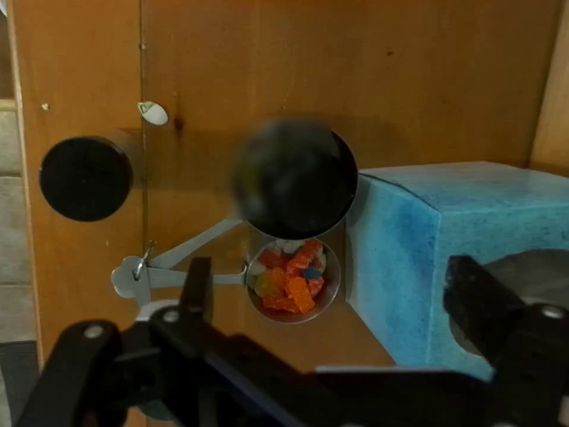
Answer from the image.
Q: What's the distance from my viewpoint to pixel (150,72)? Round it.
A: 30 centimetres
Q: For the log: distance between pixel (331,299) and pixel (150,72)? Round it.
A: 21 centimetres
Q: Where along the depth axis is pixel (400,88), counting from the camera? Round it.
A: 34 centimetres
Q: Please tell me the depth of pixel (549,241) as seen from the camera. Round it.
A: 23 centimetres
